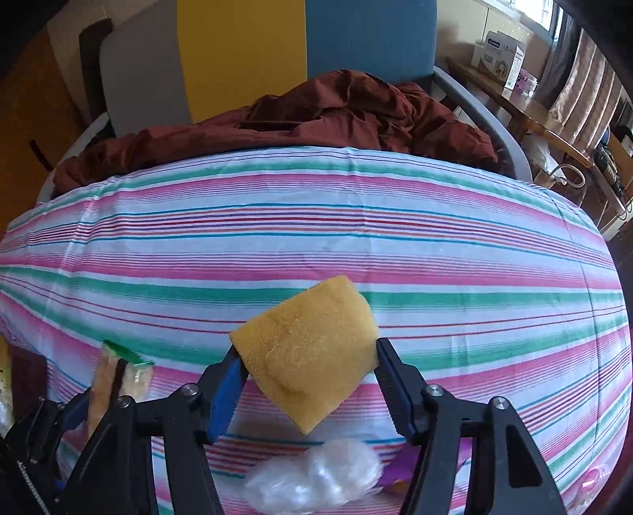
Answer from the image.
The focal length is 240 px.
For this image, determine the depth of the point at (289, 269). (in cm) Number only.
17.7

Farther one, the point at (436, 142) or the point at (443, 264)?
point at (436, 142)

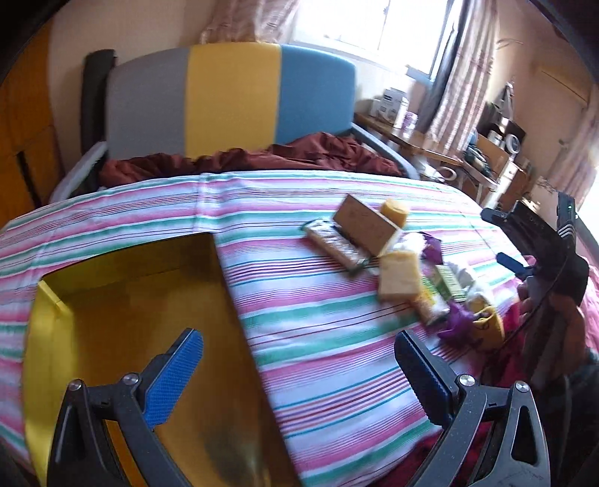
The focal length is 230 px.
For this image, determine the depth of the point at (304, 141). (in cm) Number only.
62.1

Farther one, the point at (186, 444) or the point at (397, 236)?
point at (397, 236)

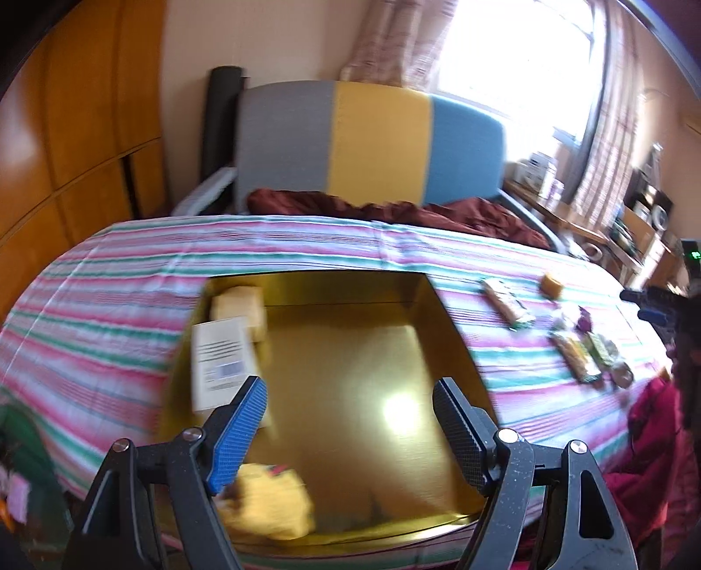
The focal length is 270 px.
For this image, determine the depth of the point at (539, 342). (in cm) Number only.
33.1

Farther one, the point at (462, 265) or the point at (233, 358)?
point at (462, 265)

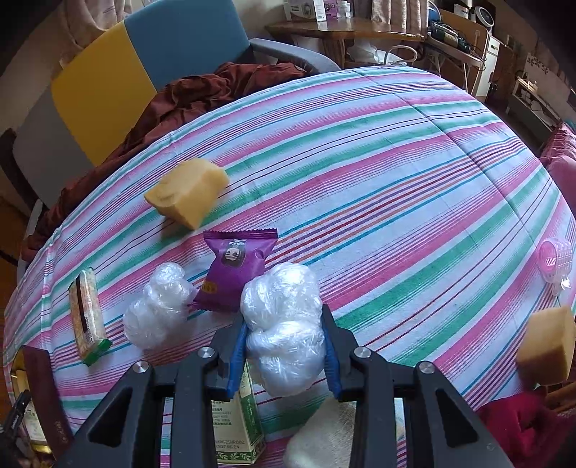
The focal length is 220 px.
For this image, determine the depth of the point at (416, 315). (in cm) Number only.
13.0

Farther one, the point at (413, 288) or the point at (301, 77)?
point at (301, 77)

